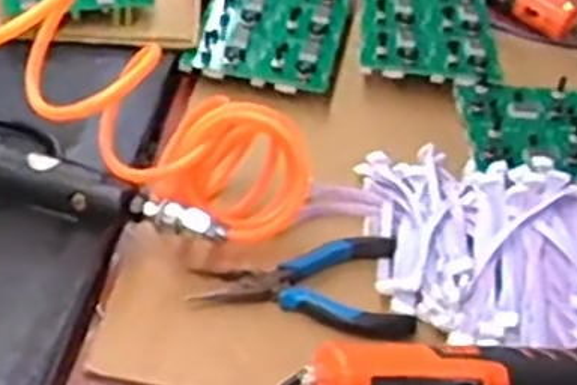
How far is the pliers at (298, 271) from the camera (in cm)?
66.8
